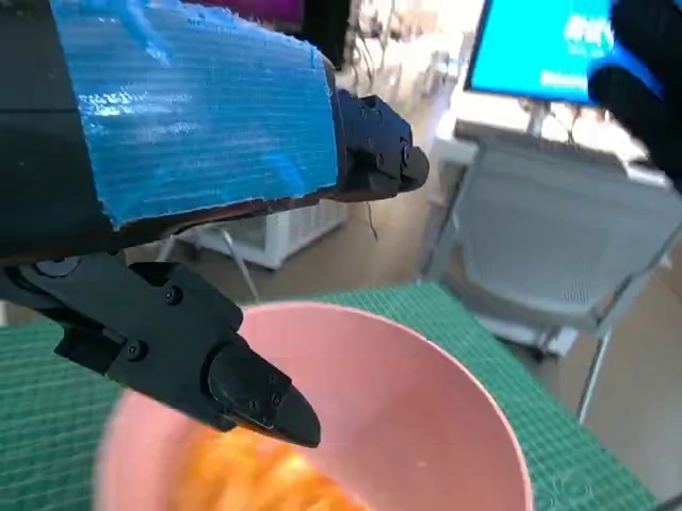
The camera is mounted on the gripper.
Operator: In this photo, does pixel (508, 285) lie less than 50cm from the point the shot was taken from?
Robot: no
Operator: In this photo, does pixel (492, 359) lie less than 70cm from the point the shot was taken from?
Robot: yes
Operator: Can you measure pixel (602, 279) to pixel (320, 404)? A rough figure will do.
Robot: about 100cm
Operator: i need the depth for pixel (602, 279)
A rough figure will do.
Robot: about 103cm
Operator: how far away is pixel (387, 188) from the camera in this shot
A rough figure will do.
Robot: about 12cm
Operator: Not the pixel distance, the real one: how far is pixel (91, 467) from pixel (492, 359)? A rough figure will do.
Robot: about 35cm
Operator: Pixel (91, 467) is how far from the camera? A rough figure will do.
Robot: about 26cm
